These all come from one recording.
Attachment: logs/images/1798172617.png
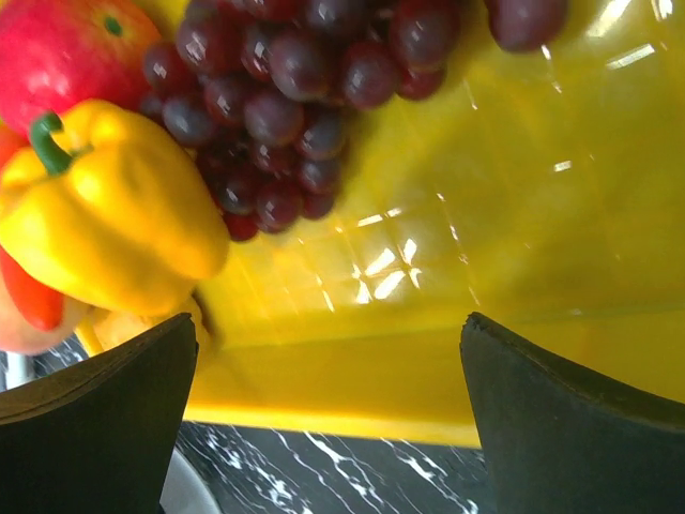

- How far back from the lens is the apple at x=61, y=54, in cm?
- 18.6 centimeters.
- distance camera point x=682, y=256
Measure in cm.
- 15.1 centimeters or so.
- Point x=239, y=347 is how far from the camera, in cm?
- The depth is 31.2 centimeters.
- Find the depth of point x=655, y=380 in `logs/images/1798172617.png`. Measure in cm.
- About 13.7 centimeters.
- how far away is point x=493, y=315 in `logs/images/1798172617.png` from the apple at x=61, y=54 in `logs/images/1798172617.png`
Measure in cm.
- It's about 21.0 centimeters.
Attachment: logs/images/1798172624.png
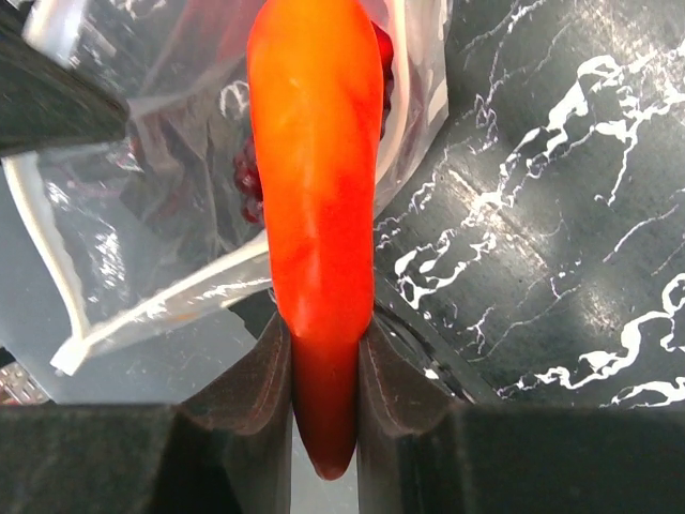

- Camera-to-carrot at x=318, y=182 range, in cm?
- 12.1 centimeters.
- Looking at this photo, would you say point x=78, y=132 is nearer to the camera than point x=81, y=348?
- Yes
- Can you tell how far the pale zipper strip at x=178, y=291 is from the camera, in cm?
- Maybe 19.5 centimeters.
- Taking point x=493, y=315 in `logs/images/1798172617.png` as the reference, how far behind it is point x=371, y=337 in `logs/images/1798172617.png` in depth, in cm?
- Around 4.2 centimeters deeper.
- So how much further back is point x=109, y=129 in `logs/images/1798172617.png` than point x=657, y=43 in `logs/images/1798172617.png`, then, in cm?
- Roughly 3.4 centimeters.
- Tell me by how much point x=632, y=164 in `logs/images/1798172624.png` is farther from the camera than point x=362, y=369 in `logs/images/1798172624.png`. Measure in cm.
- 18.4 centimeters more distance.
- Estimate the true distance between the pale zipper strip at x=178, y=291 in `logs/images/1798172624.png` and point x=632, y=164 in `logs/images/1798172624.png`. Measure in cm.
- Approximately 27.9 centimeters.
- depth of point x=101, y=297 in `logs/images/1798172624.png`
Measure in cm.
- About 19.5 centimeters.
